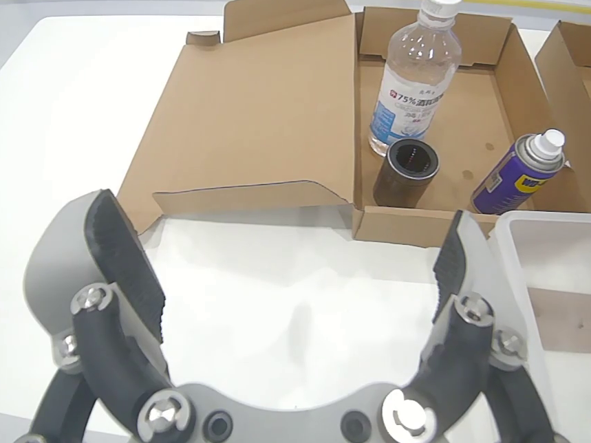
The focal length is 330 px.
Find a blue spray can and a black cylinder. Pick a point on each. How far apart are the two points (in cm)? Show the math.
Blue spray can: at (532, 158), depth ~ 28.0 cm
Black cylinder: at (411, 166), depth ~ 33.5 cm
Offset across the image ~ 8.8 cm
Depth offset = 33.5 - 28.0 = 5.5 cm
Total distance = sqrt(offset across the image**2 + depth offset**2) = sqrt(8.8**2 + 5.5**2) = 10.4 cm
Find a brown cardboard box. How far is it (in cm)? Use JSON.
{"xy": [285, 78], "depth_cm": 41.9}
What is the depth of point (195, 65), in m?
0.491
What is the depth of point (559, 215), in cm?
25.5
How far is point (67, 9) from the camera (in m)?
2.165
